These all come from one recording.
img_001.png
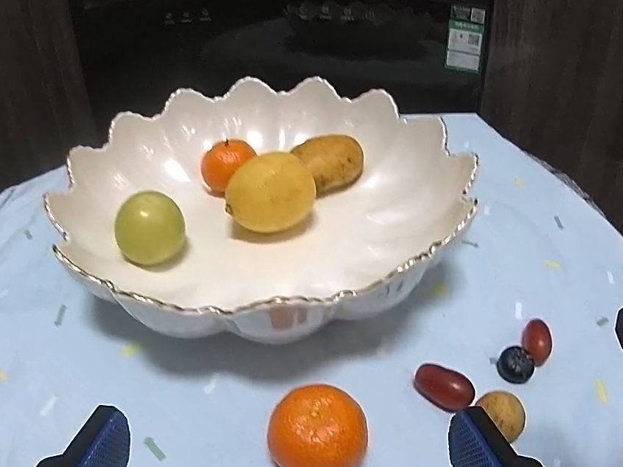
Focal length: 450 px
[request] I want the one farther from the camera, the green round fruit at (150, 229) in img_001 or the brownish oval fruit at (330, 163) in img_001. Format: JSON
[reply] {"estimate": "brownish oval fruit"}
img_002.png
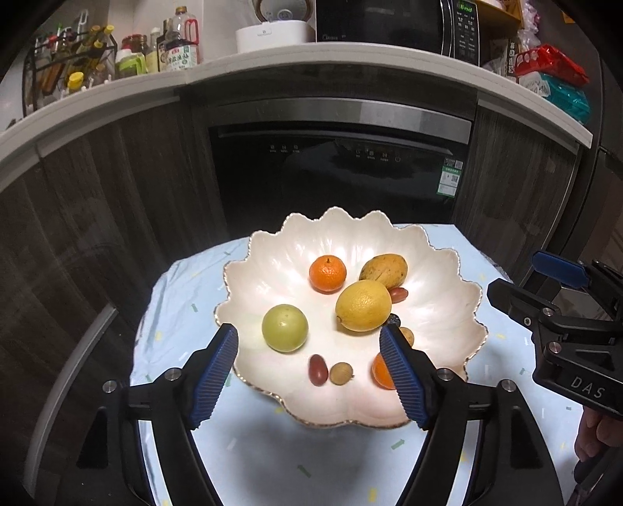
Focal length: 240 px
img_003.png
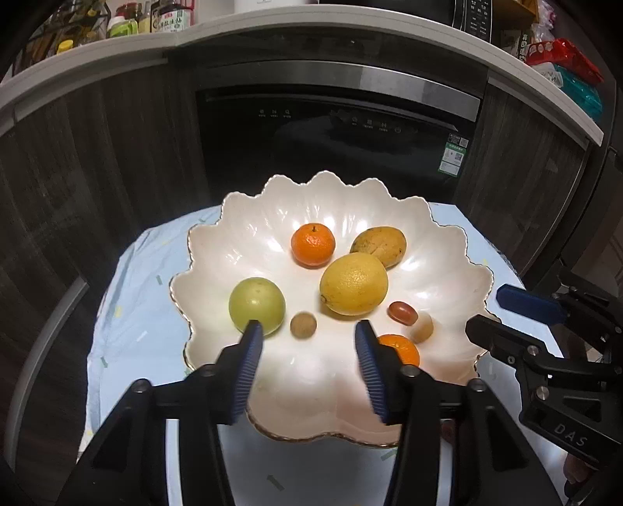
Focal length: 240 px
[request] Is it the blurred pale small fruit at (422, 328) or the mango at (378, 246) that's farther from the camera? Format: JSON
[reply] {"estimate": "mango"}
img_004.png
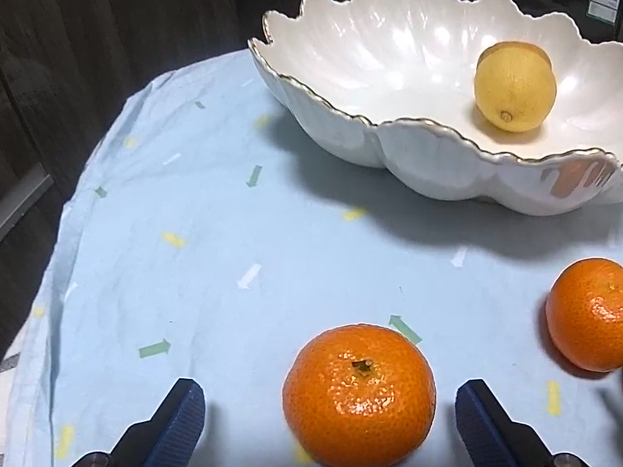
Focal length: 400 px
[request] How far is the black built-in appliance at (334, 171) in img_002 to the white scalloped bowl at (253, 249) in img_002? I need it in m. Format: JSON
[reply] {"estimate_m": 0.302}
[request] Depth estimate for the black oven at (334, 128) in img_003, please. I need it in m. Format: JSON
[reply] {"estimate_m": 0.407}
